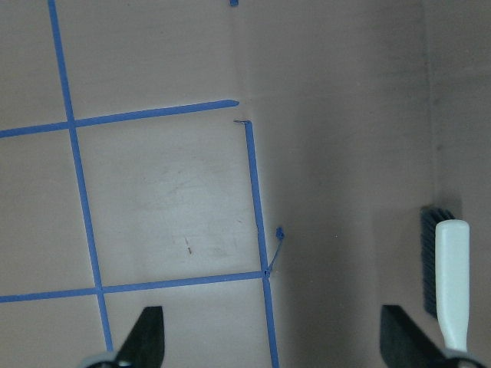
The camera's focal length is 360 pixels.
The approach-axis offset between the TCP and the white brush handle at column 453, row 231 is 26.4 cm.
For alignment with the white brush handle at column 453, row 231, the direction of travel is right.
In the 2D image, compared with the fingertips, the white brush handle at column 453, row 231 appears higher.
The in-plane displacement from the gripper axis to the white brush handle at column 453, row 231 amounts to 23.1 cm right and 2.8 cm down.
